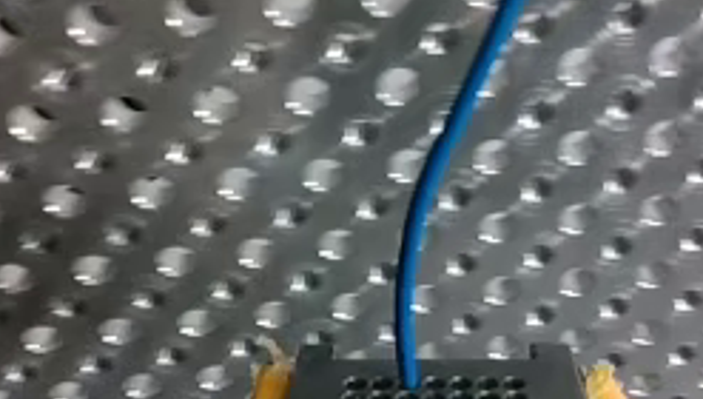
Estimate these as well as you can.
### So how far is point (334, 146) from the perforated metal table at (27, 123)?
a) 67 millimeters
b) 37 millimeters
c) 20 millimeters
a)

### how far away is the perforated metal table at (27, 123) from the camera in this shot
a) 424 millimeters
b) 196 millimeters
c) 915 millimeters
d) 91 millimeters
b)

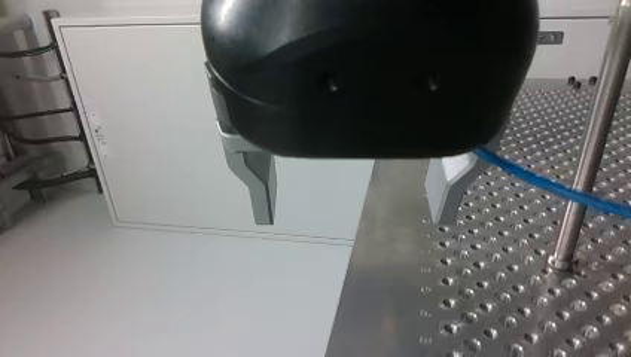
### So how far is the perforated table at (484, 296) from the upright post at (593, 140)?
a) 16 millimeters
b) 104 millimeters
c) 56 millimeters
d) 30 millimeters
b)

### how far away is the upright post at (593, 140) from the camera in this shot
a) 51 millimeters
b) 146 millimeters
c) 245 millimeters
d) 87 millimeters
c)

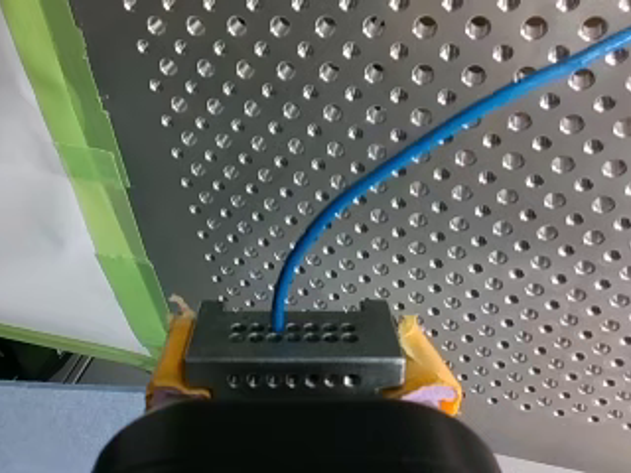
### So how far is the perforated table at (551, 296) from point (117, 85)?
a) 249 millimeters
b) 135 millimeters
a)

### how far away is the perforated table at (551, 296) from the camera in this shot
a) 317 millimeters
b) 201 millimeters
a)

